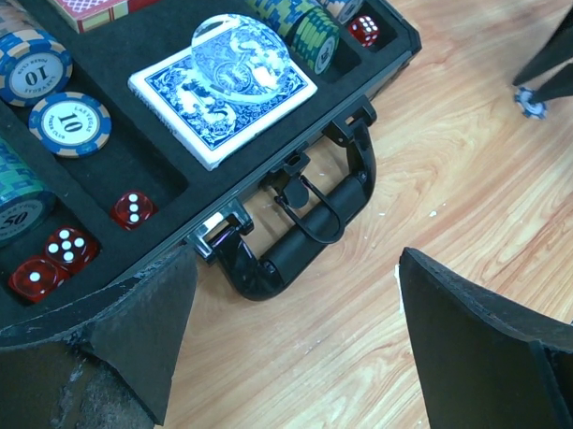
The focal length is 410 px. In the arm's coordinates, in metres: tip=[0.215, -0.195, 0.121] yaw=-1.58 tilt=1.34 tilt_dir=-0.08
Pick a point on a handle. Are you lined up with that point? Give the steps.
Handle: at (262, 277)
Spot straight below the gripper: (244, 311)
Error right in the image ≈ 0.005 m
Error up in the image ≈ 0.016 m
Image right, in the arm's axes = (cos(yaw), sin(yaw)) = (cos(-1.58), sin(-1.58)) = (-0.009, -1.000)
Image up, in the arm's axes = (-sin(yaw), cos(yaw)) = (1.000, -0.009)
Move = error right × image right + error up × image up = 0.005 × (-0.009, -1.000) + 0.016 × (1.000, -0.009) = (0.016, -0.005) m
Target = tip + move = (0.215, -0.195) + (0.016, -0.005) = (0.231, -0.200) m
Distance to move = √(0.016² + (-0.005)²) = 0.017 m
Lined up (within 0.02 m)? 0.017 < 0.02, so yes
